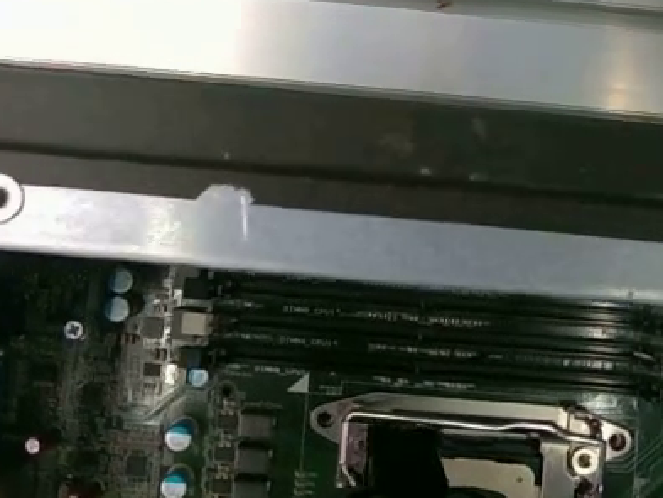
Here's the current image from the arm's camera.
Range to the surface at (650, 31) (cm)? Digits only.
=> 23.6
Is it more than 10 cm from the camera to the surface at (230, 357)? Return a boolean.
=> True
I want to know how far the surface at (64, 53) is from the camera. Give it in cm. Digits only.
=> 24.0
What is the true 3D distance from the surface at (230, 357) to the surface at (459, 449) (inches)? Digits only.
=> 3.0
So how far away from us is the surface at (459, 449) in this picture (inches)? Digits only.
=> 8.3
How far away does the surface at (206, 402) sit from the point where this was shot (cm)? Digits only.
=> 21.9
